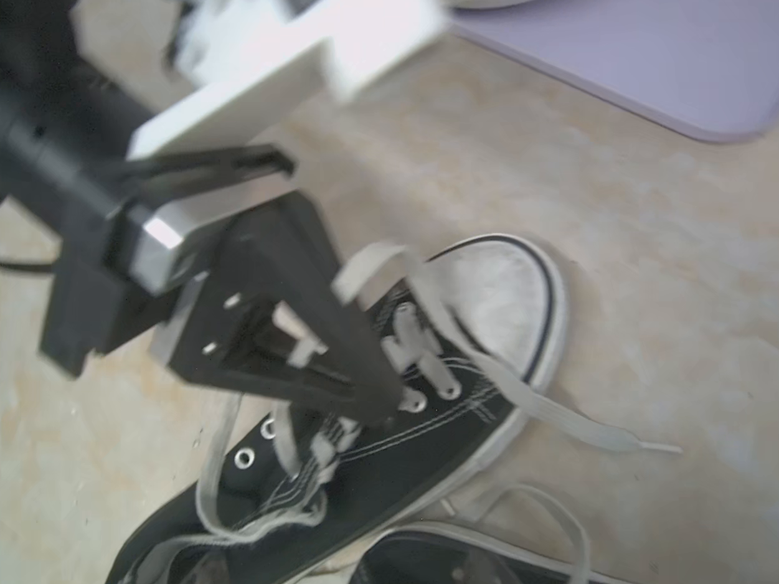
Is the gripper's horizontal pixel coordinate smaller or larger than the shoe at 474,344's, when x is measured from the right edge of the camera image? Format: JSON
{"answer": "larger"}

Fill the blank with left or right so the sentence is incorrect for the camera view: 'The gripper is not to the ___ of the shoe at 474,344.'
Format: JSON
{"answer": "left"}

